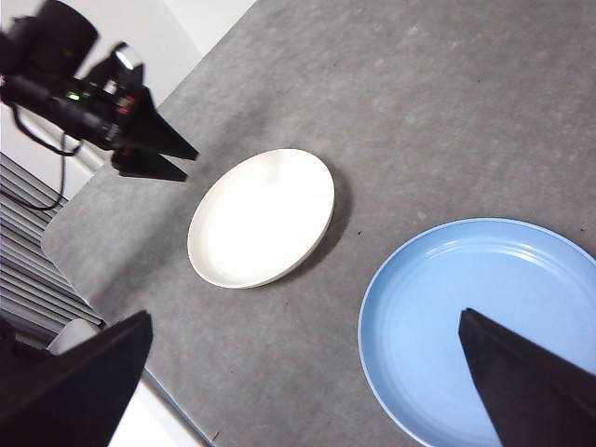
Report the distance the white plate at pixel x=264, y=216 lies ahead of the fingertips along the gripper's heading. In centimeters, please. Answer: Approx. 39.3 cm.
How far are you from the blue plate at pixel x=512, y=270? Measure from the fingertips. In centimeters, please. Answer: Approx. 29.7 cm.
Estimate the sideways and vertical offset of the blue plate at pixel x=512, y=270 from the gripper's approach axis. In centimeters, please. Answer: Right 17.7 cm, then down 9.7 cm.
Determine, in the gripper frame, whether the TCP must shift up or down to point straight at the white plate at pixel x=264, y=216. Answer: Down.
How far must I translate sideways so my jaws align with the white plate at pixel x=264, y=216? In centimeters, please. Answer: Left 5.3 cm.
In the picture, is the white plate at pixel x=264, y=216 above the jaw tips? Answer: Yes.
